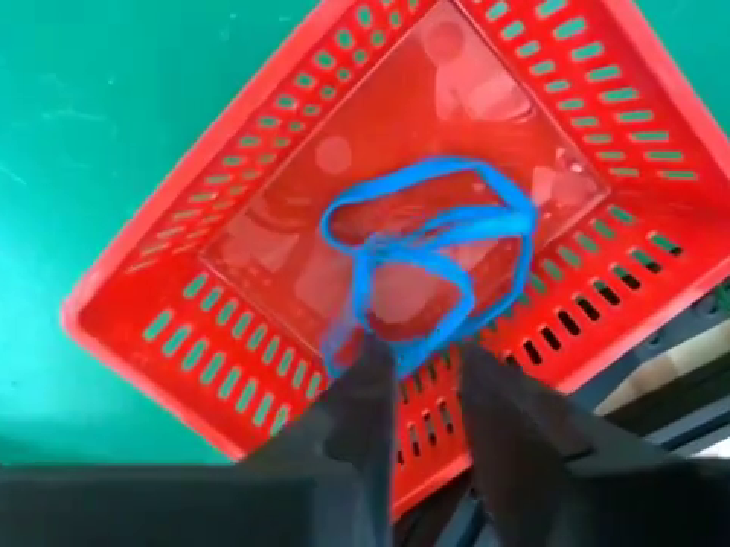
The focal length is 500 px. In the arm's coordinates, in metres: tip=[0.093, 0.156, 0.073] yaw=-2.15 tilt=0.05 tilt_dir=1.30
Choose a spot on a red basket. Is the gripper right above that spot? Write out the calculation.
Red basket: pixel (567, 101)
Spot straight below the gripper: (420, 251)
Offset right in the picture ≈ 0.043 m
Offset up in the picture ≈ 0.052 m
Picture right, in the arm's axes = (cos(yaw), sin(yaw)) = (cos(-2.15), sin(-2.15)) = (-0.547, -0.837)
Picture up, in the arm's axes = (-sin(yaw), cos(yaw)) = (0.837, -0.547)
Move = offset right × picture right + offset up × picture up = 0.043 × (-0.547, -0.837) + 0.052 × (0.837, -0.547) = (0.020, -0.064) m
Goal = tip + move = (0.093, 0.156) + (0.020, -0.064) = (0.113, 0.092) m
Distance to move = √(0.020² + (-0.064)²) = 0.067 m
Lined up (within 0.02 m)? 0.067 ≥ 0.02, so no
